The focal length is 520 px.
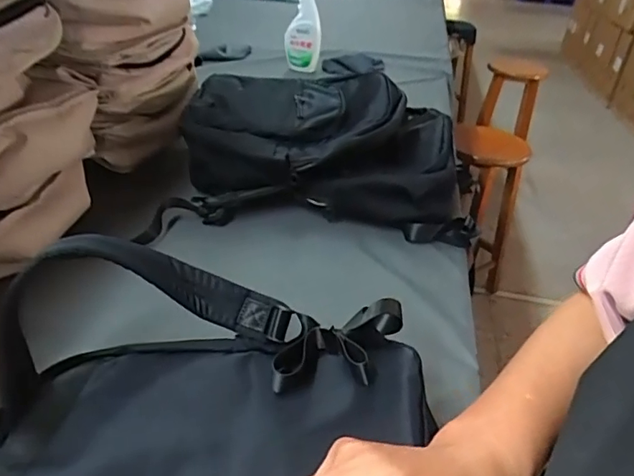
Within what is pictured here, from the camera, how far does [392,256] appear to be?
74.4 centimetres

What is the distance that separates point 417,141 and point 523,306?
52.68 inches

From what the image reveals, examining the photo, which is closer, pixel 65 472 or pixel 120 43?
pixel 65 472

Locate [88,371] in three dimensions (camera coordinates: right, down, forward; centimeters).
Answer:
(-21.1, 12.3, 47.5)

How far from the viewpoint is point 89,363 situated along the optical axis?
48.1 cm

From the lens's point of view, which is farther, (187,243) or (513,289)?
(513,289)

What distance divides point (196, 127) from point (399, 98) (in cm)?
32.7

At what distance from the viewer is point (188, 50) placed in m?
0.906

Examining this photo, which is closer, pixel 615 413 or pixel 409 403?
pixel 615 413

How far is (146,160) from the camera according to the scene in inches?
37.87

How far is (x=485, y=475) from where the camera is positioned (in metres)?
0.220

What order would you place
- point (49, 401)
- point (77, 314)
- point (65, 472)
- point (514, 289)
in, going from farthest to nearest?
point (514, 289) → point (77, 314) → point (49, 401) → point (65, 472)

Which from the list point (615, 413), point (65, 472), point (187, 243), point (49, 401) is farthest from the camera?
point (187, 243)

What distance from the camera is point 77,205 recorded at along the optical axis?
0.747 metres

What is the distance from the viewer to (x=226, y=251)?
75.5 cm

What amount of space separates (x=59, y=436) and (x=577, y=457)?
0.379 metres

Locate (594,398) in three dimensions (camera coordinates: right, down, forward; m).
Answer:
(0.126, 0.073, 0.234)

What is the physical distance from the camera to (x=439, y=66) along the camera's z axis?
4.831ft

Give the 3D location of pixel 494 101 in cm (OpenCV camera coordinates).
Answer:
(84.8, -65.3, 246.1)

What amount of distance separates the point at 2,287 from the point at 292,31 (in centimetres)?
91.3

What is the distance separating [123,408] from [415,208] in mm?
474

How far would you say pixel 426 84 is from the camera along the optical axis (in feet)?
4.545

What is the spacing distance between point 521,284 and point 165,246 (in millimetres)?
1716
